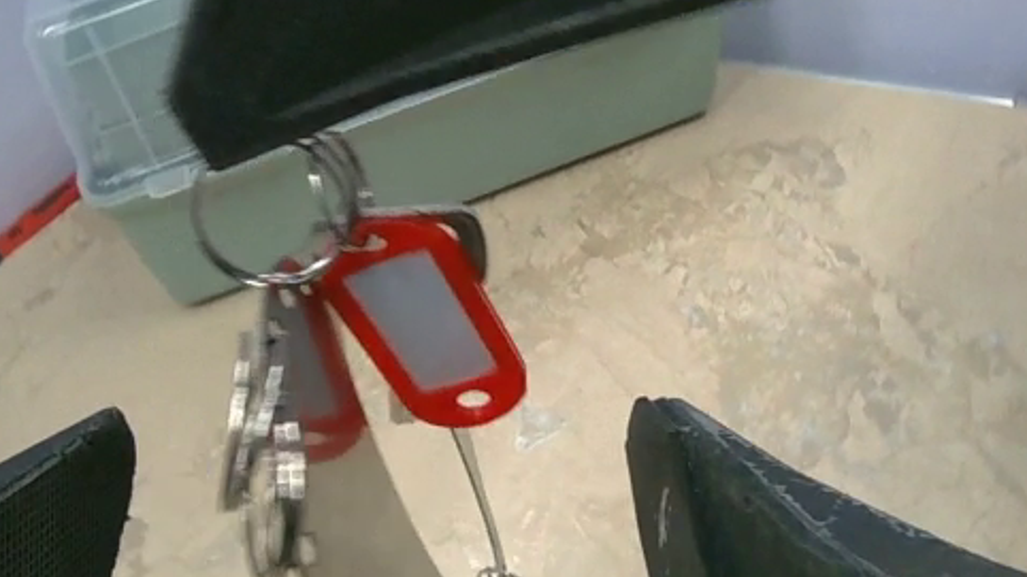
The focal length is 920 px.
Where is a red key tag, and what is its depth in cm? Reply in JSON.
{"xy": [399, 288], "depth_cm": 13.4}
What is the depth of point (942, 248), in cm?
51.3
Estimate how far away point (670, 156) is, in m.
0.623
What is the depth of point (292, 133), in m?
0.115
